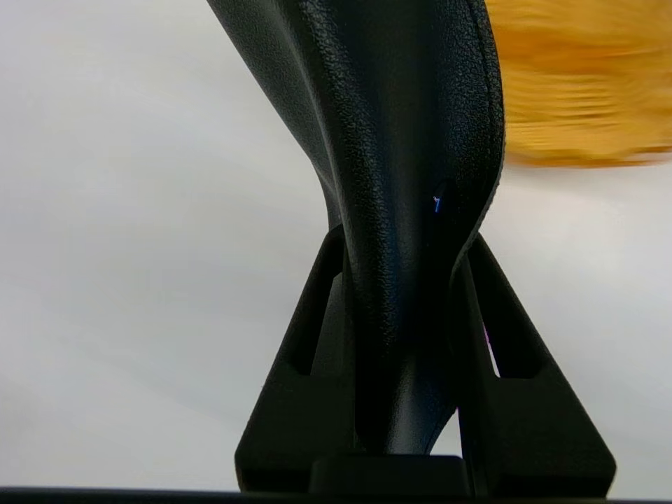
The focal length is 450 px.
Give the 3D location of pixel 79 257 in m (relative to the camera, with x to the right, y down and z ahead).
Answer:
(-0.159, 0.003, 0.287)

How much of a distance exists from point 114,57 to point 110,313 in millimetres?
157

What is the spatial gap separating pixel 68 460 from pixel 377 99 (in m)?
0.314

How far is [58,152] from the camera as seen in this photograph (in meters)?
0.287

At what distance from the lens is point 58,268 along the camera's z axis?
0.289m

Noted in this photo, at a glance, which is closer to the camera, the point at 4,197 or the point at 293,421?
the point at 293,421

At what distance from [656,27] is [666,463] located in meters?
0.236

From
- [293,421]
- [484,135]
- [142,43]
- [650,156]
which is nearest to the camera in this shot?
[293,421]

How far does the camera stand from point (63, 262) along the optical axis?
28.8 cm

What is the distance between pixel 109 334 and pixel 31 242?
0.252 ft

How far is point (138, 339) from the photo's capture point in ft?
0.929

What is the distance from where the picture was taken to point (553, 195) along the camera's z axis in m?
0.251

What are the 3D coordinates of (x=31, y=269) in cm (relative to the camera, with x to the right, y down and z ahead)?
(-19.1, 1.1, 29.1)

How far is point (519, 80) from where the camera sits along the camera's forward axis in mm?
224

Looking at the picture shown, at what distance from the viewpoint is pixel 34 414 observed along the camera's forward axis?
0.962 ft

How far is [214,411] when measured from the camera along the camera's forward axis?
278 millimetres

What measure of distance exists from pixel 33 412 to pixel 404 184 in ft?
1.013

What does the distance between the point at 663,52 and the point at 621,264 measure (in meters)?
0.111

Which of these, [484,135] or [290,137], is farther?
[290,137]

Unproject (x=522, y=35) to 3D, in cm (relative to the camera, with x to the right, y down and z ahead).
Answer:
(9.5, -11.0, 22.4)

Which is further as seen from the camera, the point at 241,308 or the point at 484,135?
the point at 241,308

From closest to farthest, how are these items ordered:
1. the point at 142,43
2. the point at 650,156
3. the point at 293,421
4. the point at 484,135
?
1. the point at 293,421
2. the point at 484,135
3. the point at 650,156
4. the point at 142,43

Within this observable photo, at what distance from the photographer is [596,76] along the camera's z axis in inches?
8.68
